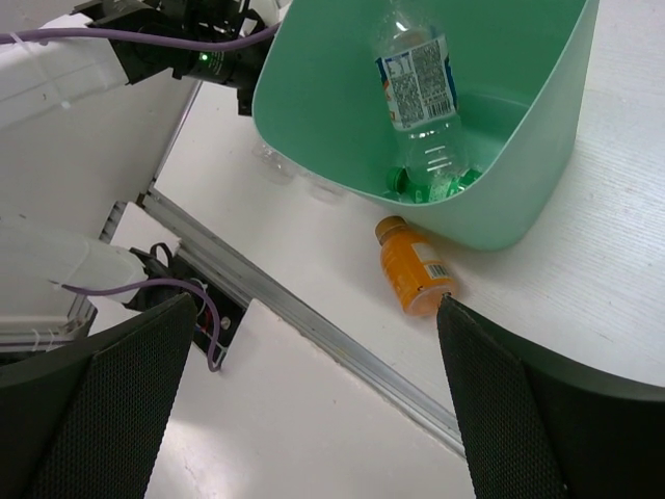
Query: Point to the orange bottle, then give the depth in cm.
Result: (416,272), 43 centimeters
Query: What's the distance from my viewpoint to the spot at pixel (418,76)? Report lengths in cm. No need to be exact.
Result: 36
